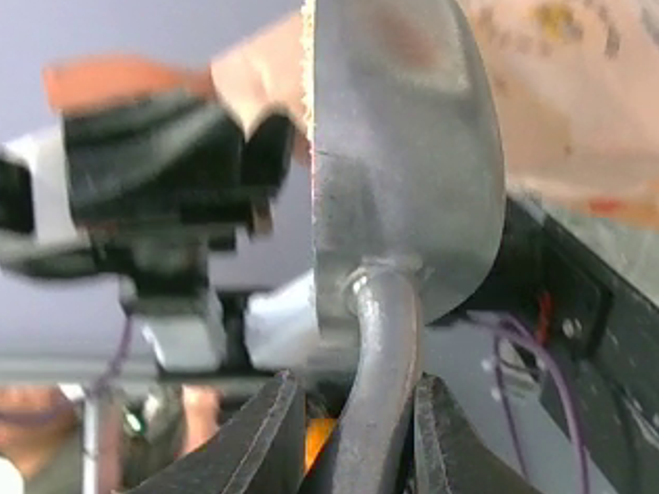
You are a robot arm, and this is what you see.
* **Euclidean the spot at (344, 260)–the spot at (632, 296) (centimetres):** 40.2
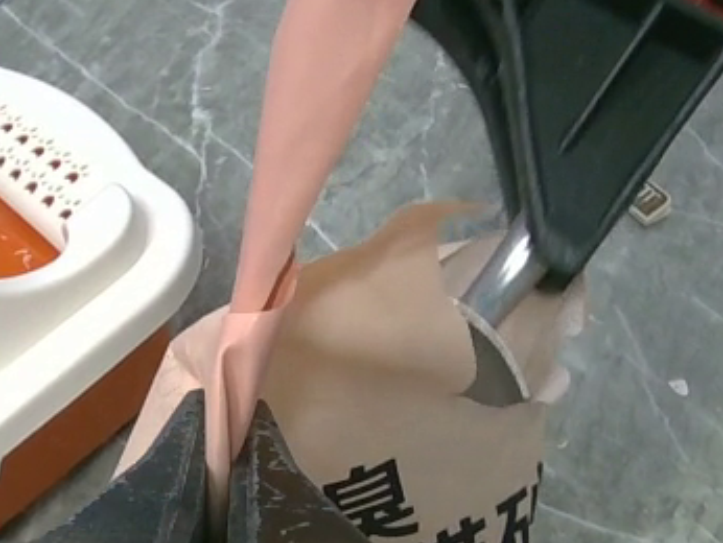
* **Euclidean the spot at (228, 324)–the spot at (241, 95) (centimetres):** 49.9
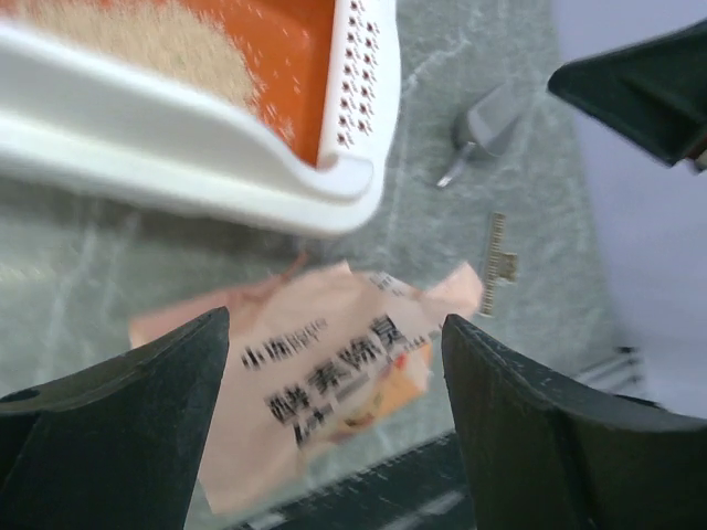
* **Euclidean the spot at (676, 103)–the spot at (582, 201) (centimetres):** 56.7
